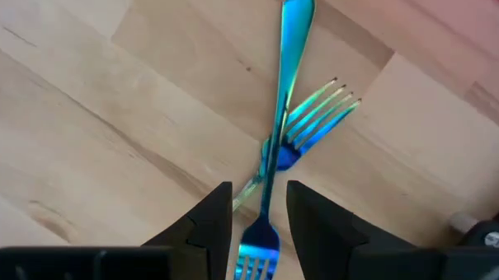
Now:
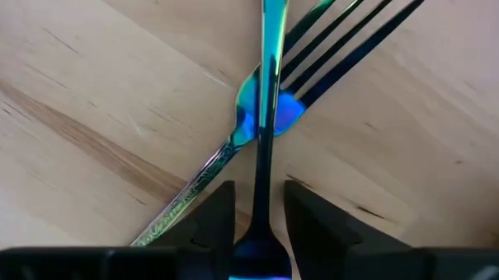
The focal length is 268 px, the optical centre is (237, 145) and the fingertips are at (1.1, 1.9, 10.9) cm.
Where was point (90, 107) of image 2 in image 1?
[182, 156]
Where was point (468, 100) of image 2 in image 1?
[406, 158]
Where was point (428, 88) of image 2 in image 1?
[380, 149]
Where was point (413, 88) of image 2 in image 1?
[371, 148]
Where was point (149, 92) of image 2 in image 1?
[215, 148]
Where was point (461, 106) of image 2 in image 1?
[402, 161]
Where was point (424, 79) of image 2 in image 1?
[377, 143]
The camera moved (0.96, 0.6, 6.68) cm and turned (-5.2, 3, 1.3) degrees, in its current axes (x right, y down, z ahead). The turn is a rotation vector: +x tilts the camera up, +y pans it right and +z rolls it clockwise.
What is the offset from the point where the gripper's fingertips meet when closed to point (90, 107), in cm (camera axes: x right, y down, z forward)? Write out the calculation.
In image 1: (182, 156)
Lens distortion: small
Corrected for the turn = (182, 156) rotated by (5.2, -3, -1.3) degrees = (167, 133)
Shift in x = 167 − 90 = 77 px
Pixels from centre = 167 − 237 = -70 px
Depth = (focal length × move right − pixels from centre × move ahead) ÷ shift = (268 × 0.96 − (-70) × 6.68) ÷ 77 = (257.28 − (-467.6)) ÷ 77 = 724.88 ÷ 77 = 9.4 cm
Right of the camera = (x − centre x) × depth ÷ focal length = (90 − 237) × 9.4 ÷ 268 = -5.2 cm
Down from the camera = (y − centre y) × depth ÷ focal length = (107 − 145) × 9.4 ÷ 268 = -1.3 cm
Offset = (right, down, depth) − fingertips = (-5.2, -1.3, 9.4) − (1.1, 1.9, 10.9) = (-6.3, -3.2, -1.5) cm
Between the fingers? no
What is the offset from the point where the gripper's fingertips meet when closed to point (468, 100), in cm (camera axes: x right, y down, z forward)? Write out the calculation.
In image 1: (406, 158)
Lens distortion: small
Corrected for the turn = (406, 158) rotated by (5.2, -3, -1.3) degrees = (387, 130)
Shift in x = 387 − 468 = -81 px
Pixels from centre = 387 − 237 = 150 px
Depth = (focal length × move right − pixels from centre × move ahead) ÷ shift = (268 × 0.96 − 150 × 6.68) ÷ (-81) = (257.28 − 1002) ÷ (-81) = -744.72 ÷ (-81) = 9.2 cm
Right of the camera = (x − centre x) × depth ÷ focal length = (468 − 237) × 9.2 ÷ 268 = 7.9 cm
Down from the camera = (y − centre y) × depth ÷ focal length = (100 − 145) × 9.2 ÷ 268 = -1.5 cm
Offset = (right, down, depth) − fingertips = (7.9, -1.5, 9.2) − (1.1, 1.9, 10.9) = (6.8, -3.4, -1.7) cm
Between the fingers? no
